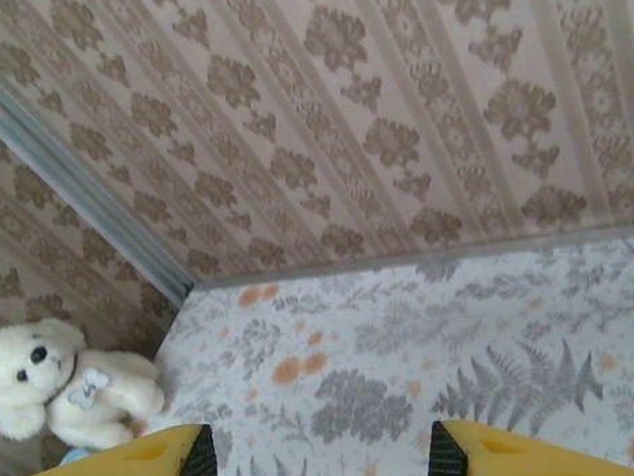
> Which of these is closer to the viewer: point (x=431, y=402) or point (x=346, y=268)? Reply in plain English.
point (x=431, y=402)
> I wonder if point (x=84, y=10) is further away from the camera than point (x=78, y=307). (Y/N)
N
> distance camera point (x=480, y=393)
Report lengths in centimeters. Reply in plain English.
About 51.5 cm.
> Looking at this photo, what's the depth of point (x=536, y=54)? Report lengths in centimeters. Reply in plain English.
About 48.0 cm.
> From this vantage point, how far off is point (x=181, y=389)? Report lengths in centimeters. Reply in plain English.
Point (x=181, y=389) sits about 75.1 cm away.
